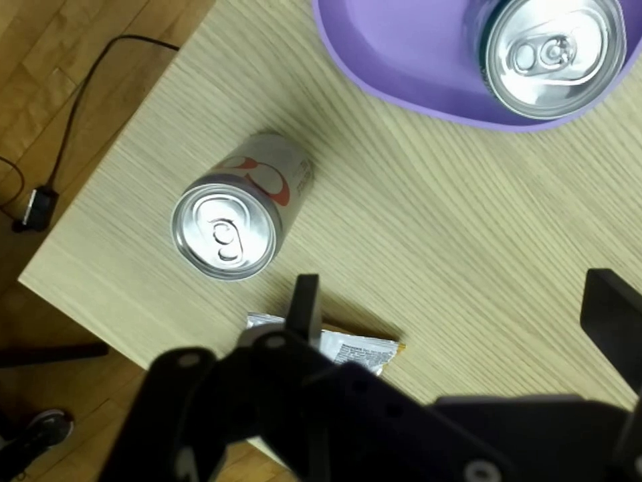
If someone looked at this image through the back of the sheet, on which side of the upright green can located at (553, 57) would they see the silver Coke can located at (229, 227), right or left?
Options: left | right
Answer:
right
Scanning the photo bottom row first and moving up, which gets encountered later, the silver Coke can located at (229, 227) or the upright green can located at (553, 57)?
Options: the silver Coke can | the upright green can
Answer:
the upright green can
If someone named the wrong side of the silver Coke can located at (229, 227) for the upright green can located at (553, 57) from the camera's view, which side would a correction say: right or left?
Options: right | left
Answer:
right
